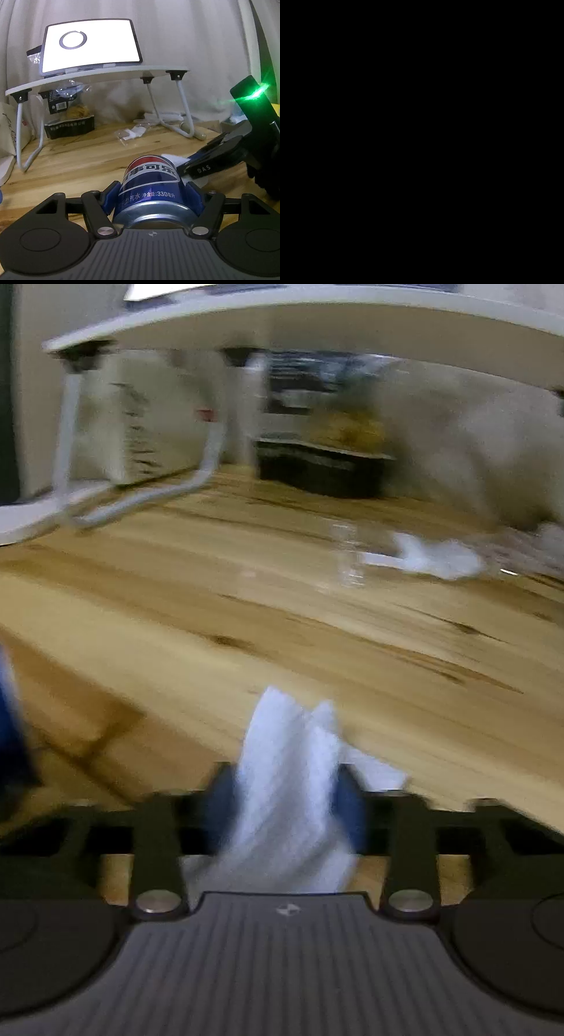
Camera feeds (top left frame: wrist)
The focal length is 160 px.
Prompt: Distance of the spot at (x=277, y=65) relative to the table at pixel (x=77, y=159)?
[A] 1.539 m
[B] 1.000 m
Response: A

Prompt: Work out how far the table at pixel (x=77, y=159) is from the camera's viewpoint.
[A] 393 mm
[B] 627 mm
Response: A

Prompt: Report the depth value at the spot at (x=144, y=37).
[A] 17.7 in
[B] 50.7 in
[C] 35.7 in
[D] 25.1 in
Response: D

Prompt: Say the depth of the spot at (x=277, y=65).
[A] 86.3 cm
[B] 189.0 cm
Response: A

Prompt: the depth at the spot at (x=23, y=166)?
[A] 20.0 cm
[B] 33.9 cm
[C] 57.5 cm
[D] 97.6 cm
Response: B

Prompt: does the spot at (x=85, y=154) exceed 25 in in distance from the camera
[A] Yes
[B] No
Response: B

